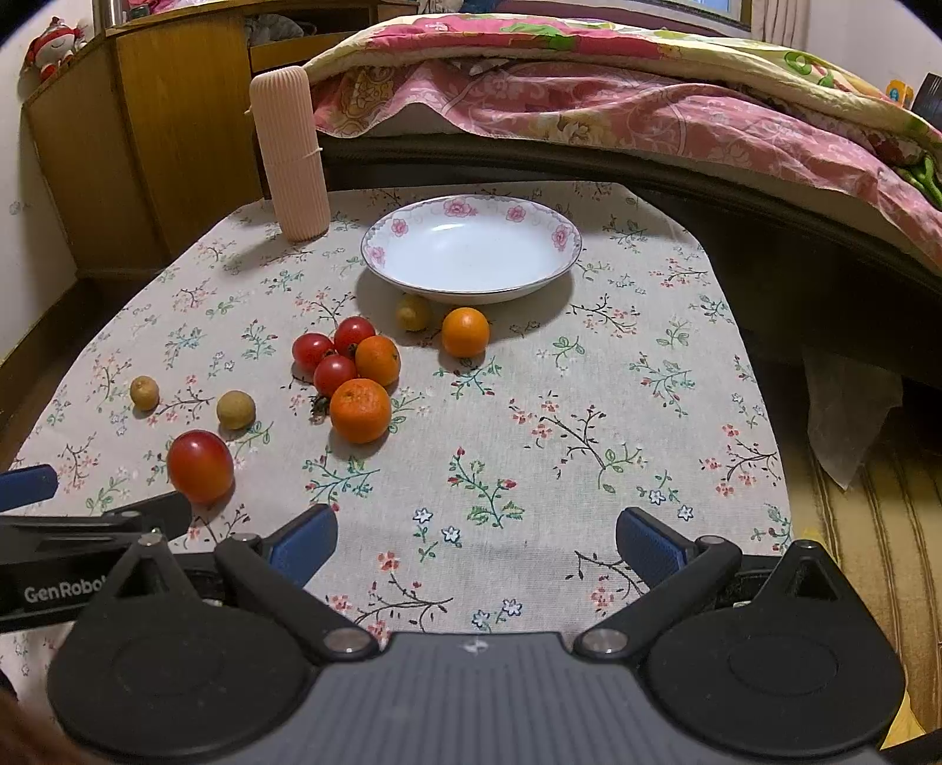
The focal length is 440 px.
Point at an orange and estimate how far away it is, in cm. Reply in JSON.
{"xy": [465, 331], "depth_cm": 27.9}
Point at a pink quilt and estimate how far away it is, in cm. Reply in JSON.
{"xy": [619, 100], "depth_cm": 33.1}
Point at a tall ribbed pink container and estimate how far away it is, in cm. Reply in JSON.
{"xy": [292, 153], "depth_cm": 34.3}
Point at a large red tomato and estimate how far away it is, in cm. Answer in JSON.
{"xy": [201, 465], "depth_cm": 20.4}
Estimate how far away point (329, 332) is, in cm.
32.0
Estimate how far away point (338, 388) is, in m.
0.244
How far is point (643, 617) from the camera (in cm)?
6.1
